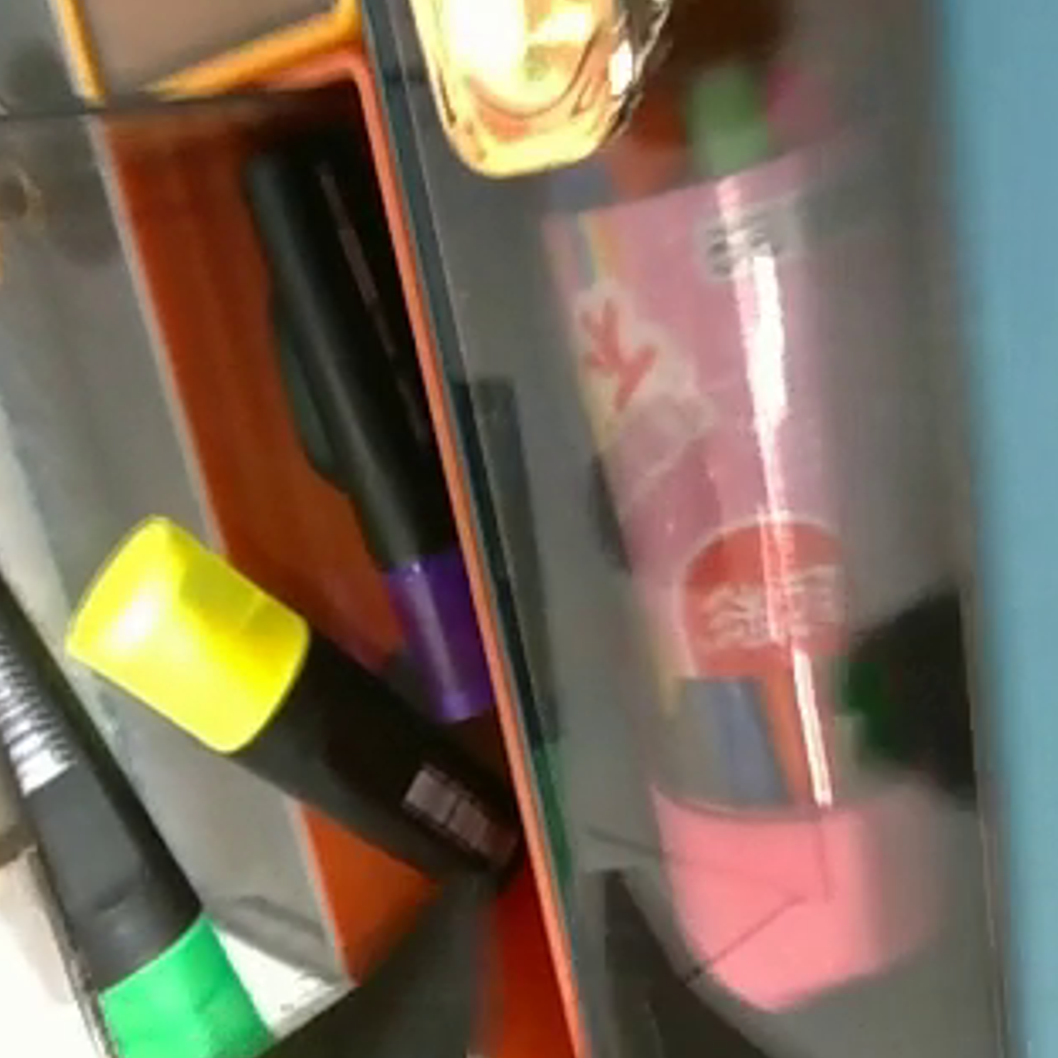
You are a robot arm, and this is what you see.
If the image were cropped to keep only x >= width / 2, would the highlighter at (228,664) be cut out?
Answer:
yes
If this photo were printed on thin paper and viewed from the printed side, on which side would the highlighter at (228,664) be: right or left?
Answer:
left
